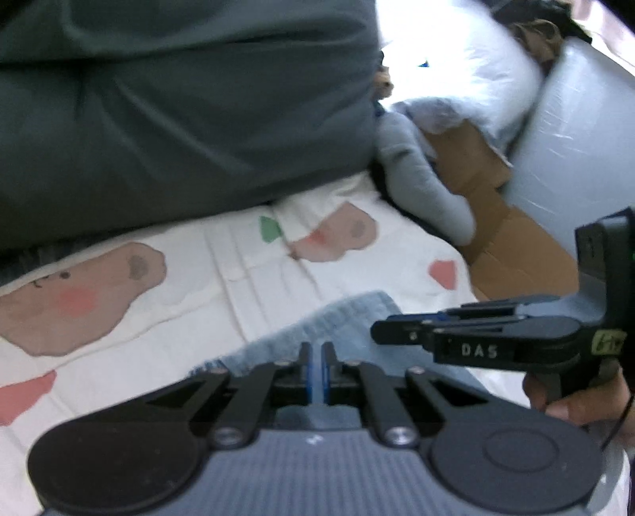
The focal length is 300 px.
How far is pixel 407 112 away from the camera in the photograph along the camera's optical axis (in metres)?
0.592

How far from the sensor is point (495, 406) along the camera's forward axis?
0.206 feet

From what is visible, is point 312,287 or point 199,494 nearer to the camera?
point 199,494

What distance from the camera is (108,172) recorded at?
23.4 centimetres

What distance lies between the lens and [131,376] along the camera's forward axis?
190mm

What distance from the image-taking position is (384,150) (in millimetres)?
466

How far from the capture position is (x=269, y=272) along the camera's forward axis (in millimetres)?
338

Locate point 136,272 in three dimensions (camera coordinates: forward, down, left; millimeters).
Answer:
(263, 0, 180)

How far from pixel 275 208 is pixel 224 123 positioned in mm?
158

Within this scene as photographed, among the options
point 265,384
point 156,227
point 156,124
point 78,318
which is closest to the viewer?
point 265,384

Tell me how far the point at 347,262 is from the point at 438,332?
0.813 feet

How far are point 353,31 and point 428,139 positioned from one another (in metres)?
0.363

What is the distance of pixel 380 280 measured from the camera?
402mm

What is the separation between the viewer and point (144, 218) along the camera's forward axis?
0.298 metres

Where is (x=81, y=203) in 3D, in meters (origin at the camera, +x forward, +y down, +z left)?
(0.227, -0.071, 0.238)

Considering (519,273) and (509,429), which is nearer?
(509,429)

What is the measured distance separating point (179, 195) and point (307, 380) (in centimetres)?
29.7

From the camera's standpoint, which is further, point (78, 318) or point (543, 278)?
point (543, 278)

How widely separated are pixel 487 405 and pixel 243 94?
364mm

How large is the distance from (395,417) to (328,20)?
0.449 metres

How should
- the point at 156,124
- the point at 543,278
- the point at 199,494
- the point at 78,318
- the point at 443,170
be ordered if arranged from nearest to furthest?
the point at 199,494 < the point at 78,318 < the point at 156,124 < the point at 543,278 < the point at 443,170

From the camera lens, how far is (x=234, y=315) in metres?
0.277

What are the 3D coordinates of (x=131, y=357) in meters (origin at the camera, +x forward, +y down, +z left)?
(0.202, 0.069, 0.149)
